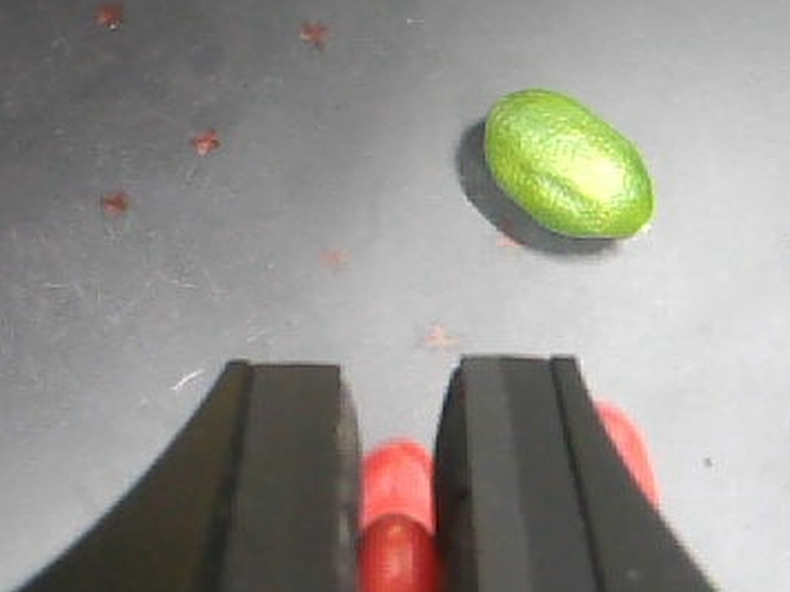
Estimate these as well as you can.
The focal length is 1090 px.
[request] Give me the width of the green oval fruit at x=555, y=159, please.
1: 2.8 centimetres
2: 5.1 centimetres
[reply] 2
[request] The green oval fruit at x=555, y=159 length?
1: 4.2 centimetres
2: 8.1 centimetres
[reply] 2
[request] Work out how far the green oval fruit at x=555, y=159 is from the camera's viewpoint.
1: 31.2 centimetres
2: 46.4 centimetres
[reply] 2
